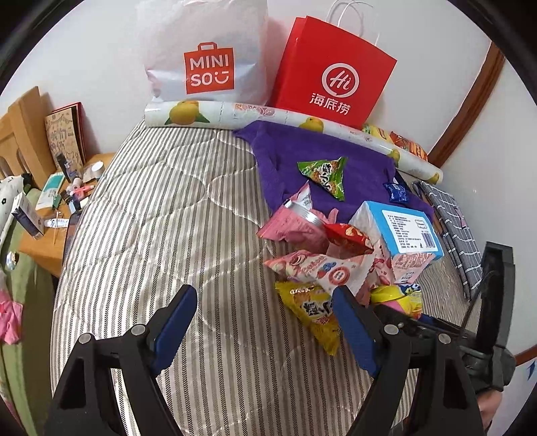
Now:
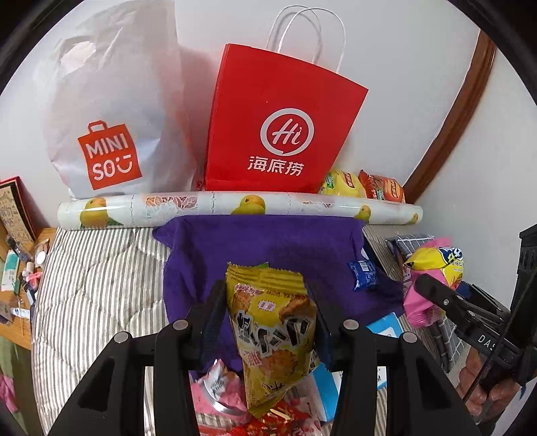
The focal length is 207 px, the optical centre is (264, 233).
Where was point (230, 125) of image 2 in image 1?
[302, 68]
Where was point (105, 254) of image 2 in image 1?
[189, 141]
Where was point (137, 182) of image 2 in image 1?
[228, 92]
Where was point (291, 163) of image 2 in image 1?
[341, 104]
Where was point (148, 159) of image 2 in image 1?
[242, 78]
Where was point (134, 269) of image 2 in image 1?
[218, 151]
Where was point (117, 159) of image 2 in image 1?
[216, 73]
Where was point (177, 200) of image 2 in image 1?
[260, 109]
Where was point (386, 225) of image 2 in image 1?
[411, 175]
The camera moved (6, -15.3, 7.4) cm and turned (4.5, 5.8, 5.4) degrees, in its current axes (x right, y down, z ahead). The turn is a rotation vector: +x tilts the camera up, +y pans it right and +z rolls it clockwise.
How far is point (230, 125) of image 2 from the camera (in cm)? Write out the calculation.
Same point in image 1: (302, 68)
Lens distortion: too large to triangulate
Depth ≈ 26.0 cm
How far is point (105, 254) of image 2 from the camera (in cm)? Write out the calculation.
Same point in image 1: (189, 141)
Lens distortion: too large to triangulate
Depth ≈ 24.1 cm
